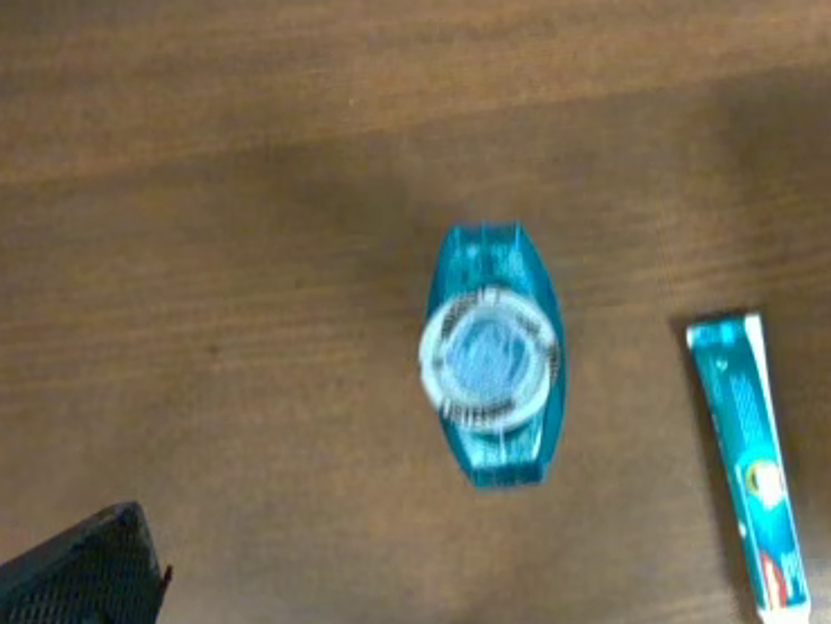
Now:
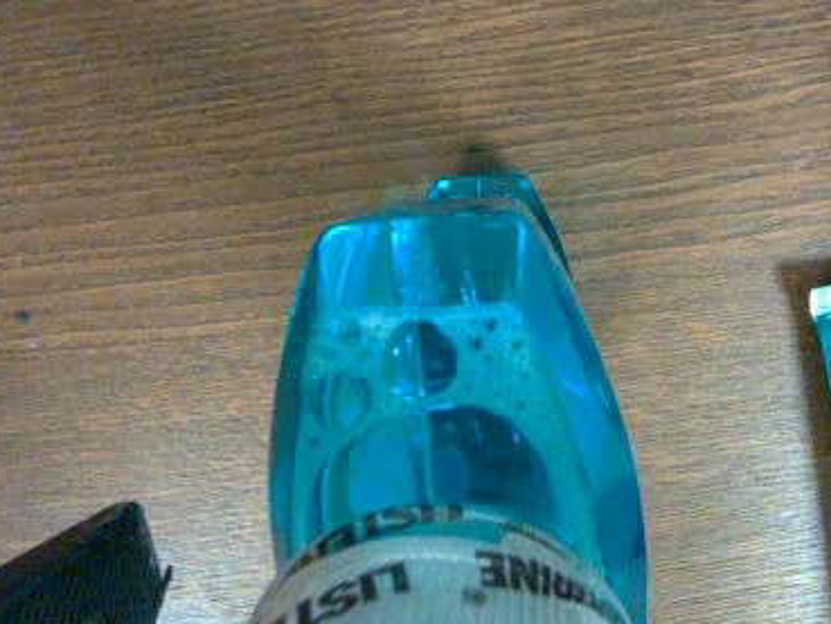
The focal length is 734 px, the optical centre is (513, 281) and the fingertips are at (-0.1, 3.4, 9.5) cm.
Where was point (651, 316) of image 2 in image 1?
[595, 348]
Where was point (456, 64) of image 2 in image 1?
[480, 204]
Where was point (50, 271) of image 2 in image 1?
[234, 322]
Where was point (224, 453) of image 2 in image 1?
[328, 440]
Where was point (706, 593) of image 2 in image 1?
[638, 540]
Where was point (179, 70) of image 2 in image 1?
[323, 208]
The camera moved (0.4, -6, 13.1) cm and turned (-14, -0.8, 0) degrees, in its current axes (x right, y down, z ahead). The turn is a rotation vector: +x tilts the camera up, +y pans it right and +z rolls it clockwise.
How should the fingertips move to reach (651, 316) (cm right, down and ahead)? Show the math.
In image 1: (595, 348)
Lens distortion: small
Corrected for the turn = (595, 348) rotated by (14, 0.8, 0) degrees = (606, 168)
Disparity in y = 168 - 316 = -148 px
Pixels from centre = 168 - 281 = -113 px
Depth = (focal length * move down - pixels from centre * move ahead) / disparity = (734 * (-6) - (-113) * 13.1) / (-148) = (-4404 - (-1480.3)) / (-148) = -2923.7 / (-148) = 19.8 cm
Right of the camera = (x - centre x) * depth / focal length = (651 - 513) * 19.8 / 734 = 3.7 cm
Down from the camera = (y - centre y) * depth / focal length = (316 - 281) * 19.8 / 734 = 0.9 cm
From the fingertips = (right, down, depth) - fingertips = (3.7, 0.9, 19.8) - (-0.1, 3.4, 9.5) = (3.8, -2.5, 10.3) cm
Between the fingers? no
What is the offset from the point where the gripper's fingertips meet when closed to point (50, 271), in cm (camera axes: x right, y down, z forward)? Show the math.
In image 1: (234, 322)
Lens distortion: small
Corrected for the turn = (234, 322) rotated by (14, 0.8, 0) degrees = (241, 141)
Disparity in x = 241 - 50 = 191 px
Pixels from centre = 241 - 513 = -272 px
Depth = (focal length * move right - pixels from centre * move ahead) / disparity = (734 * 0.4 - (-272) * 13.1) / 191 = (293.6 - (-3563.2)) / 191 = 3856.8 / 191 = 20.2 cm
Right of the camera ~ -12.9 cm
Down from the camera ~ -0.3 cm
From the fingertips = (right, down, depth) - fingertips = (-12.9, -0.3, 20.2) - (-0.1, 3.4, 9.5) = (-12.8, -3.7, 10.7) cm
Between the fingers? no
